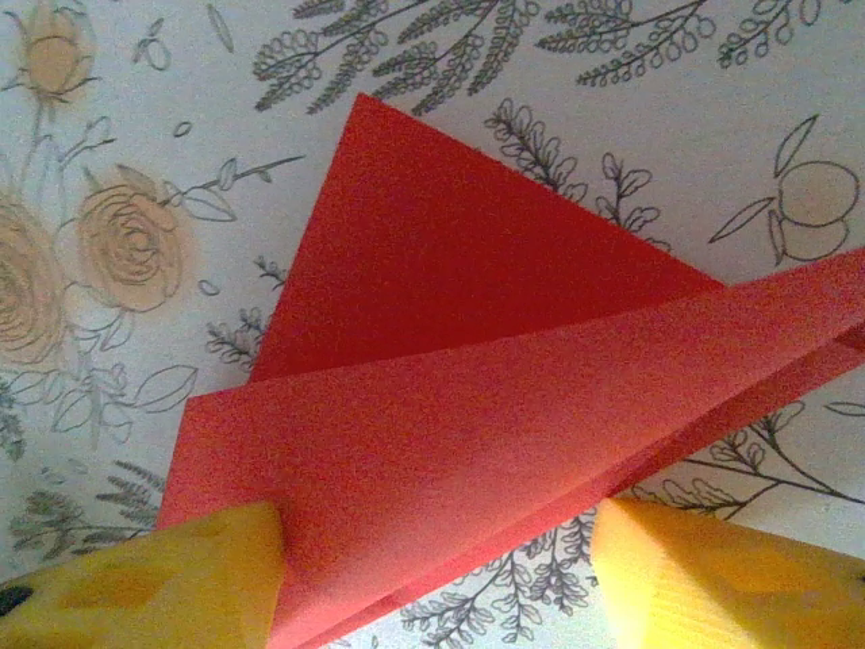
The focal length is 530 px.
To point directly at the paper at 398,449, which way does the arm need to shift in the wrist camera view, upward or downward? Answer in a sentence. For the fingers to point right at the paper at 398,449, the wrist-cam view says move up.
